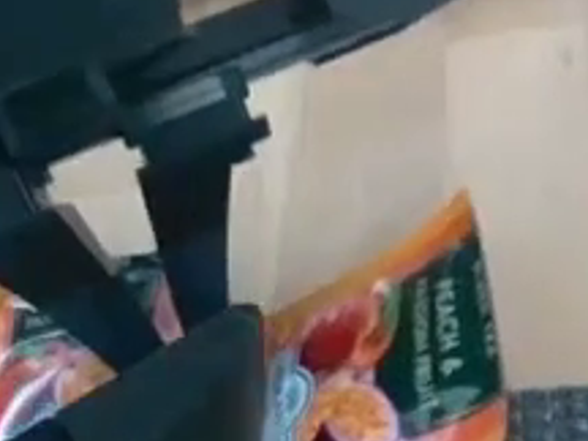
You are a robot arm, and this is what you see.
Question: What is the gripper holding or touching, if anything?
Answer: It seems to be at the edge of the peach and passion fruit sachet, though it's hard to tell whether it is gripping it.

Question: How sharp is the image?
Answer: Rather blurry and low resolution.

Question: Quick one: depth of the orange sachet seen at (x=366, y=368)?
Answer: Approx. 0.199 m

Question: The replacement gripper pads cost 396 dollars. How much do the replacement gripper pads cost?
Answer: The replacement gripper pads cost 396 dollars.

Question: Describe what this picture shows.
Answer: A black robotic gripper is close to a colourful peach and passion fruit sachet on a pale surface, with another shiny, colourful packet partly visible at the left.

